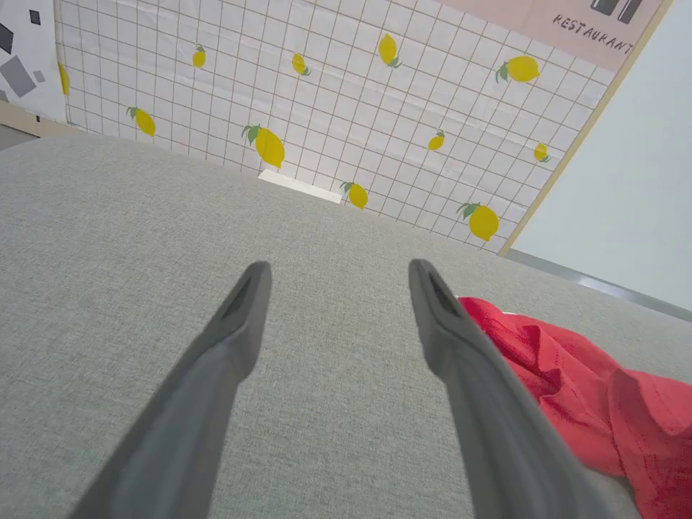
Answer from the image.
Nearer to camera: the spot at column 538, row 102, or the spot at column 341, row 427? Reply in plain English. Of the spot at column 538, row 102 and the spot at column 341, row 427, the shallower in depth is the spot at column 341, row 427.
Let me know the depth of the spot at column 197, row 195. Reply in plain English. Relative to the camera, the spot at column 197, row 195 sits at a depth of 334 mm.
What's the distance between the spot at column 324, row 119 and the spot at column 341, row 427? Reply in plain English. The distance of the spot at column 324, row 119 from the spot at column 341, row 427 is about 762 mm.
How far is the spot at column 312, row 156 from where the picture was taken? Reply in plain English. Seen from the camera, the spot at column 312, row 156 lies at a depth of 879 mm.
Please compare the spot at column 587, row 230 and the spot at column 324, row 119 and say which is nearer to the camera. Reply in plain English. Weighing the spot at column 587, row 230 against the spot at column 324, row 119 for camera distance, the nearer is the spot at column 324, row 119.
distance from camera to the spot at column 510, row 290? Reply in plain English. From where the picture was taken, the spot at column 510, row 290 is about 371 mm away.
